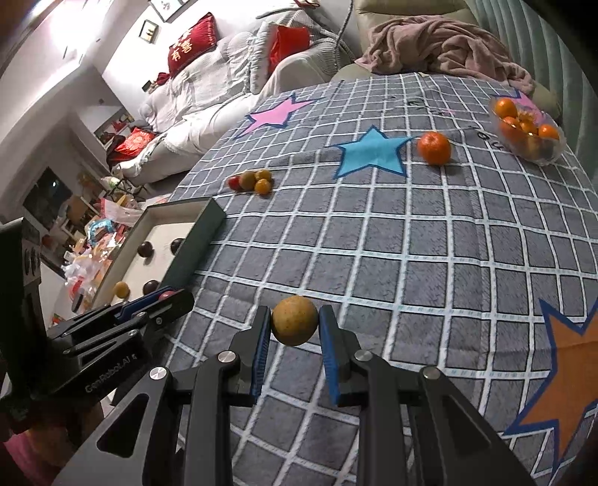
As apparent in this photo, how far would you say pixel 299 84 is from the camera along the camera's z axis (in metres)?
0.78

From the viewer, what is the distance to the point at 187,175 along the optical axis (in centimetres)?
44.4

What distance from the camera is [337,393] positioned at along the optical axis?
0.205 ft

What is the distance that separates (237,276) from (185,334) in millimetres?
86

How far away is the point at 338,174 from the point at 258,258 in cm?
13.5

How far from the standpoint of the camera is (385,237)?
0.615 ft

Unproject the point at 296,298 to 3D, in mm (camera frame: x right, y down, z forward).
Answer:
(2, 23, 120)

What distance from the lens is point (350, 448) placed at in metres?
0.11

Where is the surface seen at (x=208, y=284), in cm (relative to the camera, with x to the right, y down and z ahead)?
(-9.3, 3.1, 24.0)

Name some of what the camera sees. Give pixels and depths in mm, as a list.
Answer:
- tan-brown round fruit [294, 320]: 107 mm
- tray [197, 239]: 263 mm

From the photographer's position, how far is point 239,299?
21.2 cm

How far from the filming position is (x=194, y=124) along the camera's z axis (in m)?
1.31

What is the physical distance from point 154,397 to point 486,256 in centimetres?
22.0

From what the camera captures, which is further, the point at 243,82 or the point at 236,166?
the point at 243,82

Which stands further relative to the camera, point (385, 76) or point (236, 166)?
point (385, 76)

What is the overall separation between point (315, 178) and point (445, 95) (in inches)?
13.31

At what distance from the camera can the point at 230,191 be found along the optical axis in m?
0.34

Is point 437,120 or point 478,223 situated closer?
point 478,223
